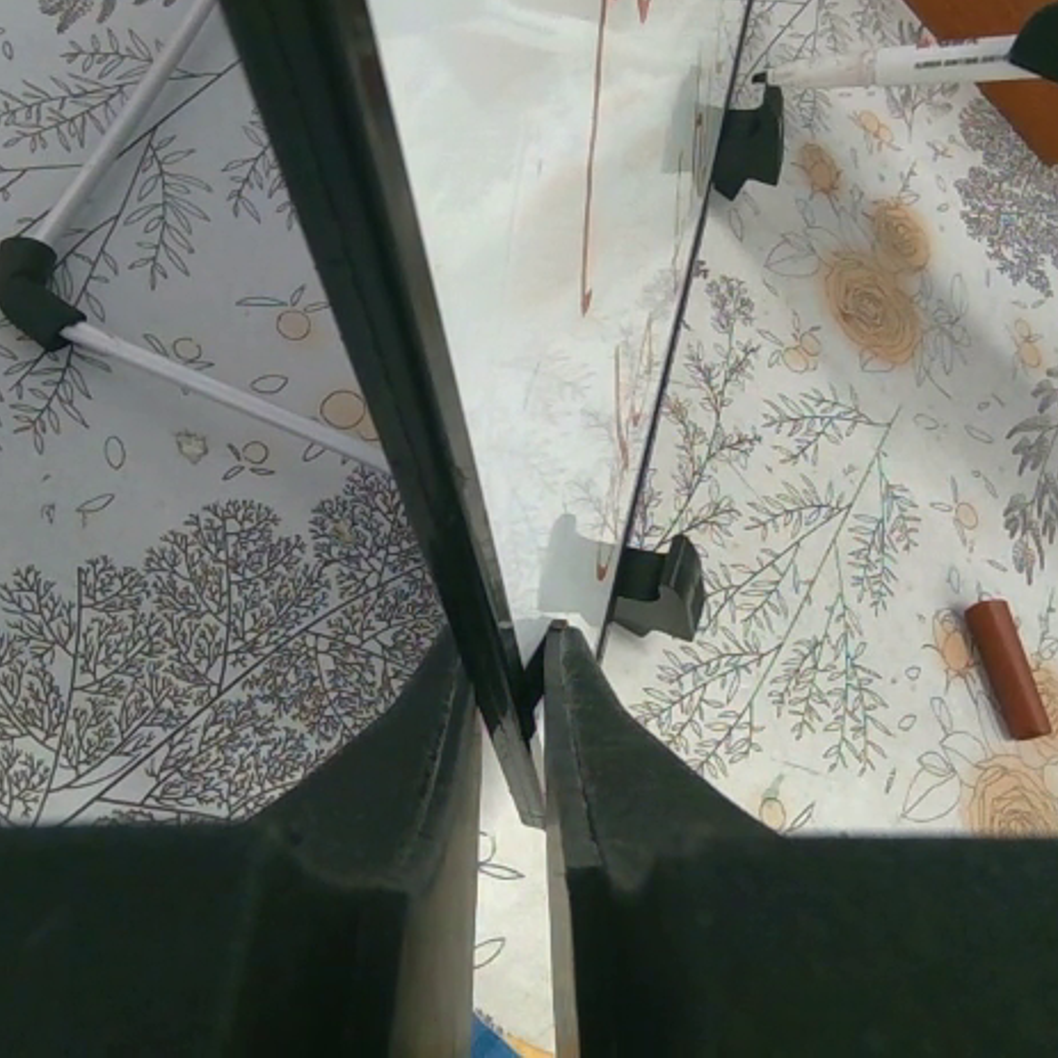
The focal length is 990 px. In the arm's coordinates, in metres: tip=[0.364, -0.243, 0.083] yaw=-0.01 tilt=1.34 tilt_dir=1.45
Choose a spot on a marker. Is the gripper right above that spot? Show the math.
Marker: pixel (965, 62)
Where the gripper would land: (377, 741)
Offset right in the image: about 0.114 m
Offset up in the image: about 0.163 m
Image right, in the arm's axes = (cos(yaw), sin(yaw)) = (cos(-0.01), sin(-0.01)) = (1.000, -0.010)
Image up, in the arm's axes = (-sin(yaw), cos(yaw)) = (0.010, 1.000)
Move = offset right * image right + offset up * image up = 0.114 * (1.000, -0.010) + 0.163 * (0.010, 1.000) = (0.116, 0.162) m
New position = tip + move = (0.364, -0.243) + (0.116, 0.162) = (0.480, -0.081) m
Distance to move = sqrt(0.116^2 + 0.162^2) = 0.199 m
Lined up (within 0.02 m)? 0.199 >= 0.02, so no
